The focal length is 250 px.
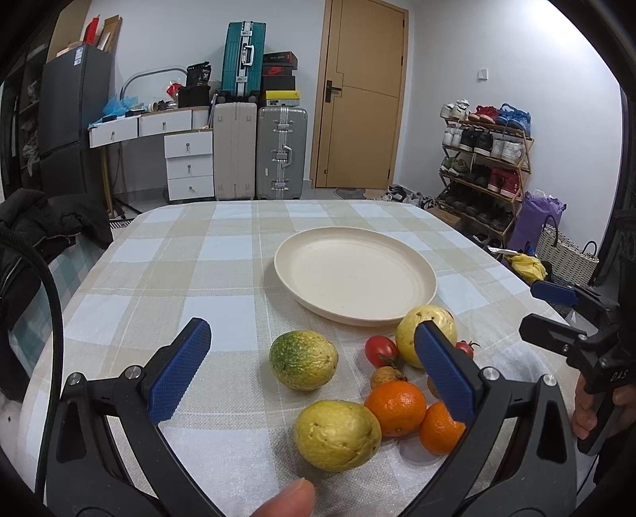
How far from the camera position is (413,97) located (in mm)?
1939

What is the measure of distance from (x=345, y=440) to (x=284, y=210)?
433 millimetres

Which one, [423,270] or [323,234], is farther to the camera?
[323,234]

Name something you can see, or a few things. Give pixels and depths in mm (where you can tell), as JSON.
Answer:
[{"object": "green-tinged guava", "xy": [303, 360], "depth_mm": 146}, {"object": "shoe rack", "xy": [485, 159]}, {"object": "desk", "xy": [199, 259], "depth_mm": 308}, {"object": "cream plate", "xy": [354, 275], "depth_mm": 303}, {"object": "wooden door", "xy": [362, 96], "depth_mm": 1935}]

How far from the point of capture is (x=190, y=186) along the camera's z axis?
1.526 m

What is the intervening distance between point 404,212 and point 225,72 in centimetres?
149.8

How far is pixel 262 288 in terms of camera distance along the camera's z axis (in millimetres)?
271

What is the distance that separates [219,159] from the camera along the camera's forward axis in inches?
58.89

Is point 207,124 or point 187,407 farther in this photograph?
point 207,124

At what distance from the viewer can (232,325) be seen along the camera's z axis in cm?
21.6

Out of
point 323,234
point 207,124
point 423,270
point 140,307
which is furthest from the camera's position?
point 207,124

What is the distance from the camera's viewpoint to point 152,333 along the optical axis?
0.615 feet

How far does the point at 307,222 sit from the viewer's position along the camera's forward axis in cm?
44.6

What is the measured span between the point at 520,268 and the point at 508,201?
723 millimetres

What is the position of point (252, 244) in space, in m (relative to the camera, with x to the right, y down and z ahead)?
(-0.087, -0.006, 0.357)

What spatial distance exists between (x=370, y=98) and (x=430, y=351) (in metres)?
2.434

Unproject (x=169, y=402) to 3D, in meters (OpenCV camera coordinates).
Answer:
(-0.049, 0.053, 0.061)

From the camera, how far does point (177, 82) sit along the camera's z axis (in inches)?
54.44
